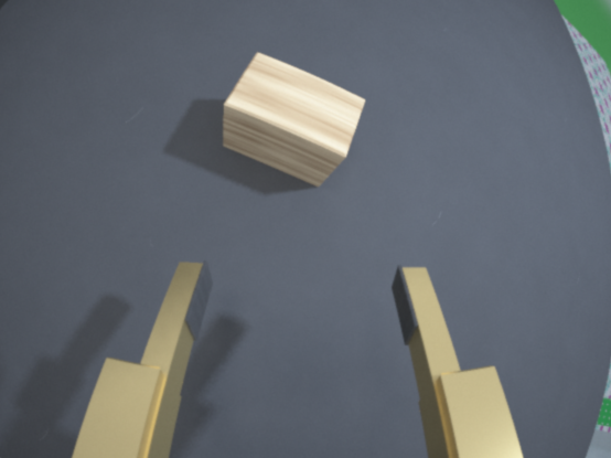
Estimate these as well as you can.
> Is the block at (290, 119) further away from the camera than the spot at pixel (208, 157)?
no
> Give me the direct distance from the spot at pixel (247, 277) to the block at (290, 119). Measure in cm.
That's roughly 11.3cm.
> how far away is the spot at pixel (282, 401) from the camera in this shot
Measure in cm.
20.9cm or so.
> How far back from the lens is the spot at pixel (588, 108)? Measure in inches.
Estimated at 17.2in.
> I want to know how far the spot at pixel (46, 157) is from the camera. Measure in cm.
Estimated at 19.5cm.
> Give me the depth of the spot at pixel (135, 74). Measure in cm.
Maybe 22.6cm.
